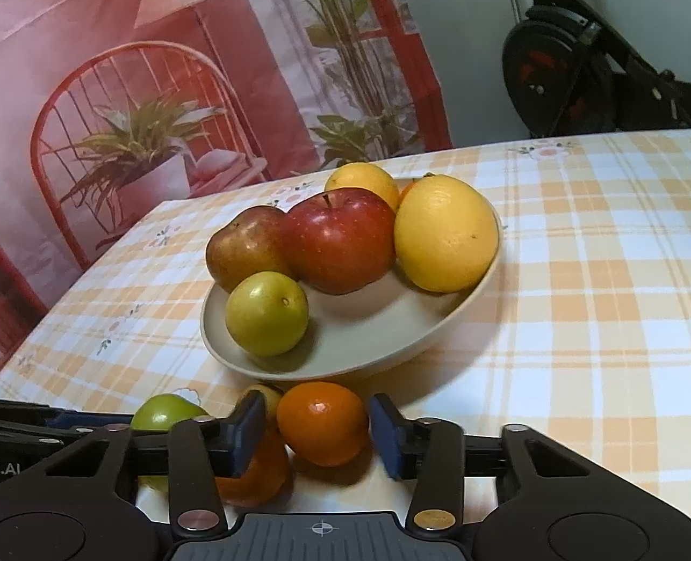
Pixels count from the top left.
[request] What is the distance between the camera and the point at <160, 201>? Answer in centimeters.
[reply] Roughly 69.6cm from the viewpoint.
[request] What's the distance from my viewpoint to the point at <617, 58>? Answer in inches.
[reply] 30.3in or so.
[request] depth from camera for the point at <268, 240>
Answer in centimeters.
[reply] 24.7cm or so.
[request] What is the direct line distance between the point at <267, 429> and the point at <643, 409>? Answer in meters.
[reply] Best guess: 0.159m.
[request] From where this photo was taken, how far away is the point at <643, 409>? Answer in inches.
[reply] Roughly 5.0in.
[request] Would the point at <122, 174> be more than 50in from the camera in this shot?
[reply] No
